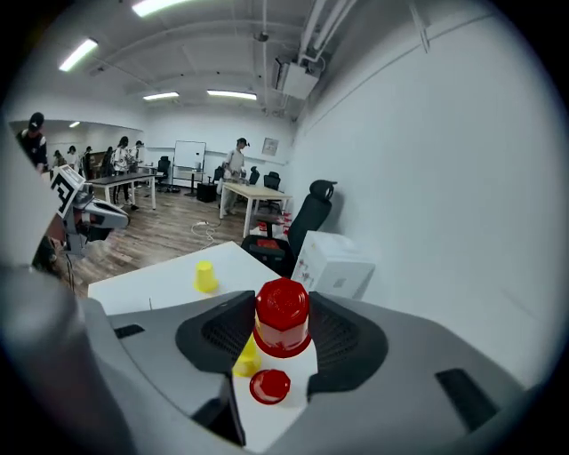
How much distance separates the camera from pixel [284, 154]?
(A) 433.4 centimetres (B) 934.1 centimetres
(A)
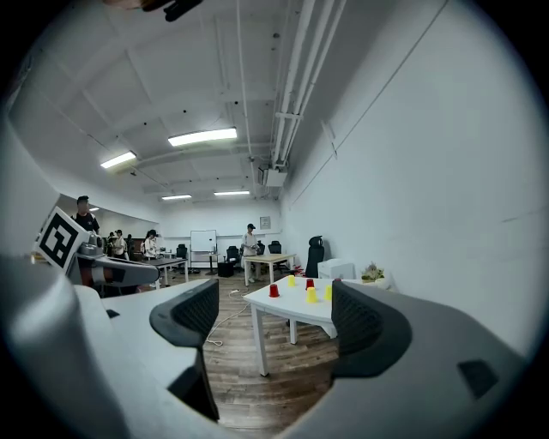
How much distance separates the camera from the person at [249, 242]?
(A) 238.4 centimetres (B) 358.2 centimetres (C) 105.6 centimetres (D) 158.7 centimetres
(B)
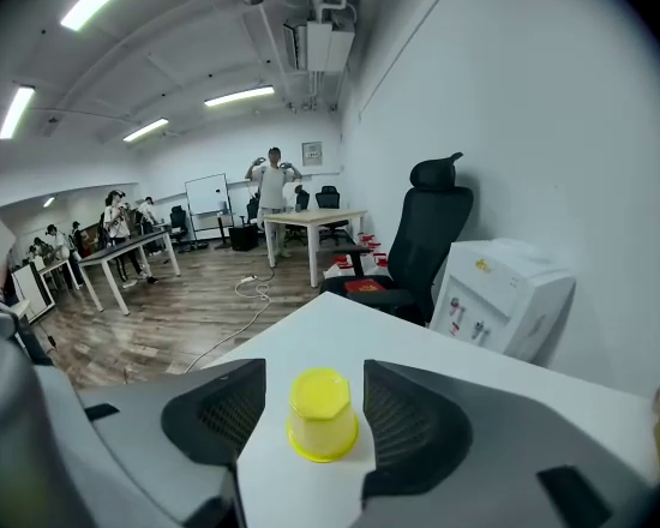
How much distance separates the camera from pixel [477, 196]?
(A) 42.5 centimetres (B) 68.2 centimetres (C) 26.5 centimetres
(B)
